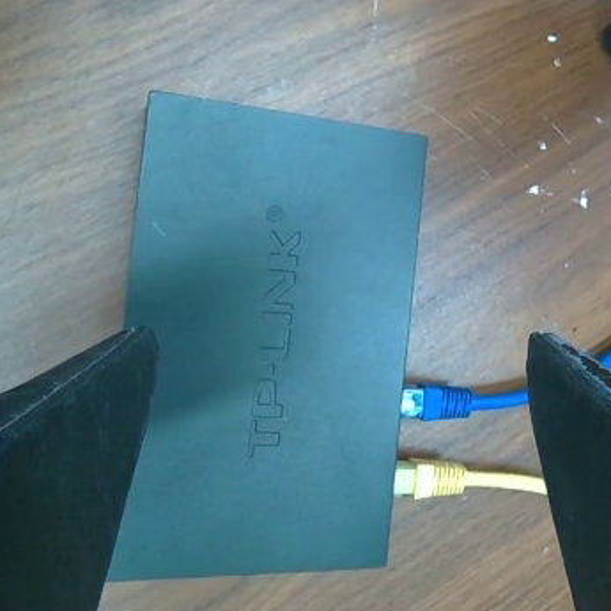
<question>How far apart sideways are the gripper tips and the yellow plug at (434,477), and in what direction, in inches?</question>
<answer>Right by 1.2 inches.</answer>
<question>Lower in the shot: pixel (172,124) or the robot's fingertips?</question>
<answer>The robot's fingertips.</answer>
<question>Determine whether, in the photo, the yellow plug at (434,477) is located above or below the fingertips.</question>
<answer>Below.</answer>
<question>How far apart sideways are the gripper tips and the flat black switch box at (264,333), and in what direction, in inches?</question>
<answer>Left by 1.2 inches.</answer>
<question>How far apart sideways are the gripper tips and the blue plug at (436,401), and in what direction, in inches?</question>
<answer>Right by 1.2 inches.</answer>
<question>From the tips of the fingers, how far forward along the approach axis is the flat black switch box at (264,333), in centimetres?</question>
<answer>5.0 centimetres.</answer>
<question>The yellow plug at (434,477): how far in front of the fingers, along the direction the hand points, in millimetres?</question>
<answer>25 millimetres.</answer>
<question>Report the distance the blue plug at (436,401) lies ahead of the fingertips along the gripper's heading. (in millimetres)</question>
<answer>48 millimetres.</answer>
